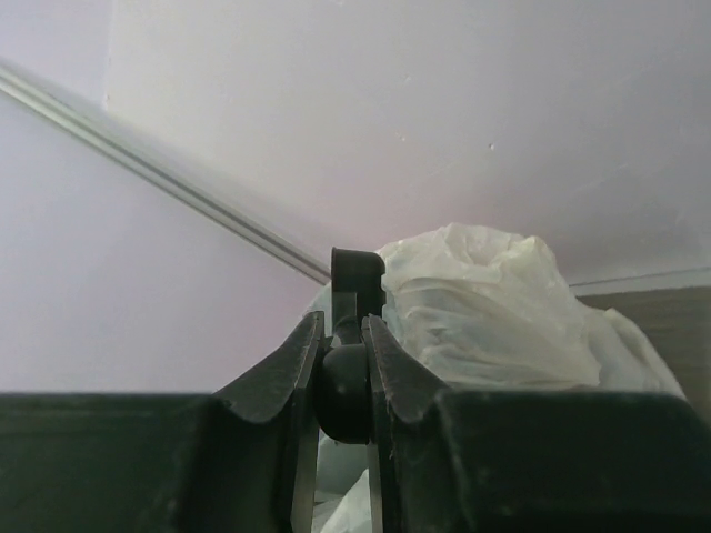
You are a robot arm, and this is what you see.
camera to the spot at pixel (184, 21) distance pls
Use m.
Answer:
0.415
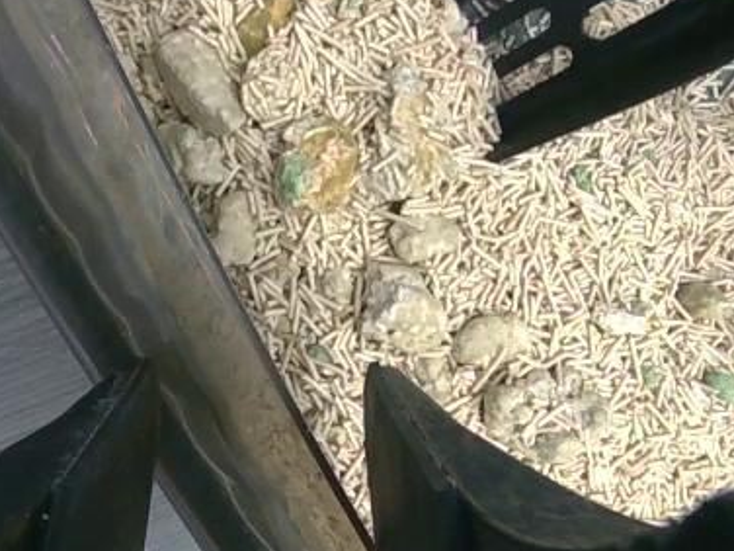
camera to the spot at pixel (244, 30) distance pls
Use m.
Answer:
0.189
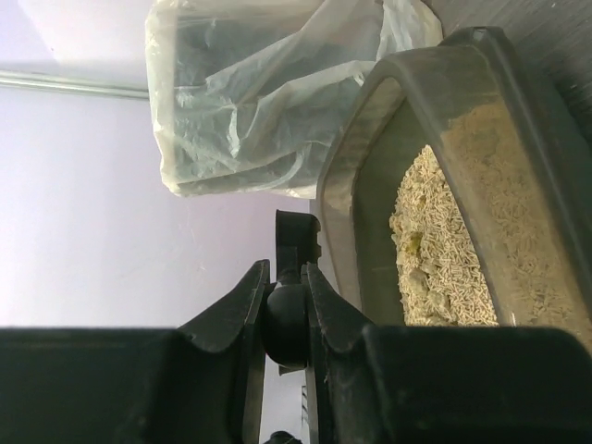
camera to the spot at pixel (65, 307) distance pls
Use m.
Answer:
0.814
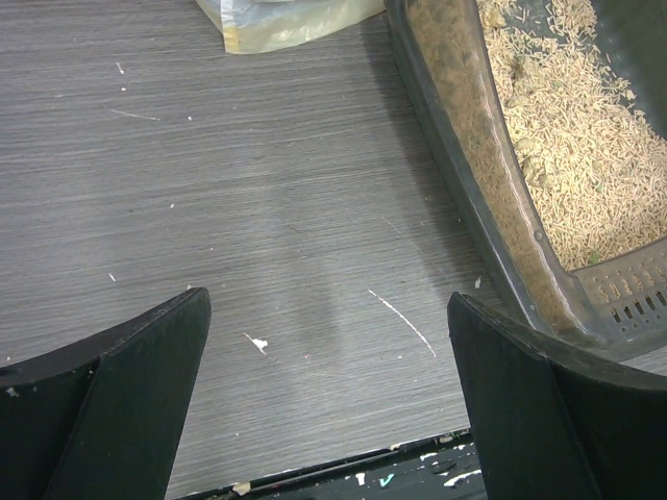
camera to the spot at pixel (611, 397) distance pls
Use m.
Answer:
0.063
